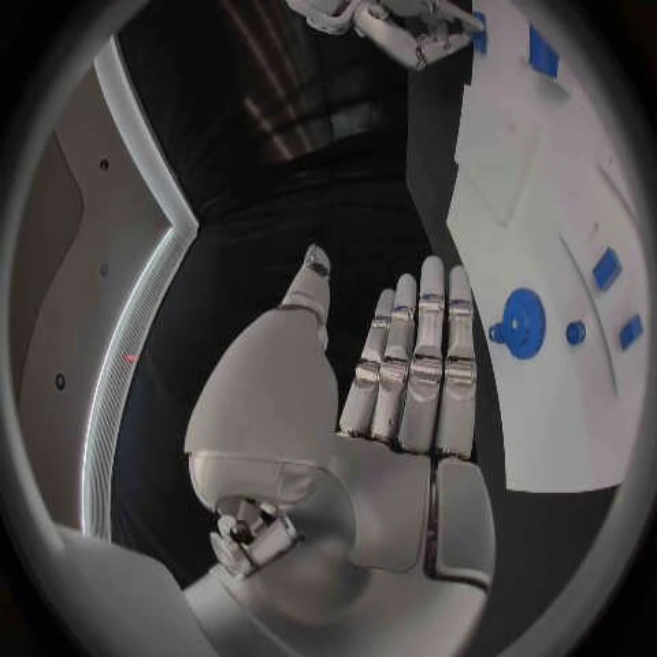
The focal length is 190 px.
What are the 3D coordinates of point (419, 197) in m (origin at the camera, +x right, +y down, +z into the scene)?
(0.262, -0.308, 0.458)

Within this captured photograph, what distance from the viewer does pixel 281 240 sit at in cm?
102.6

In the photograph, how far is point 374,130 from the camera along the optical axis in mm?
876

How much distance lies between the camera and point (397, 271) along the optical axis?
0.788 meters

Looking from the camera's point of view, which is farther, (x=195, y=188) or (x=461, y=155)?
(x=195, y=188)

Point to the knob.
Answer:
[524,325]

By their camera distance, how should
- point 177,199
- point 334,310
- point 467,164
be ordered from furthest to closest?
point 177,199
point 334,310
point 467,164

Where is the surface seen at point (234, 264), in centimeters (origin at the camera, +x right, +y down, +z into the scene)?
(-58.7, -31.7, 103.3)

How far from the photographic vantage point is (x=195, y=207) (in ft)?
3.989

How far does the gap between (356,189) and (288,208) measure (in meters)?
0.471

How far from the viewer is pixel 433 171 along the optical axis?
1.105ft

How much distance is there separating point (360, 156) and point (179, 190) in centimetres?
140.3

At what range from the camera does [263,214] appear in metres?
1.184

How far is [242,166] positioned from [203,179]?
1.202 feet

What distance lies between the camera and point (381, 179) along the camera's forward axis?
1.101 m

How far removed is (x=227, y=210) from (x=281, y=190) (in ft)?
1.630

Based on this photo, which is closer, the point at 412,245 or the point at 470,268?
the point at 470,268

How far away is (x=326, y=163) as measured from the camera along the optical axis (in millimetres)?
1072
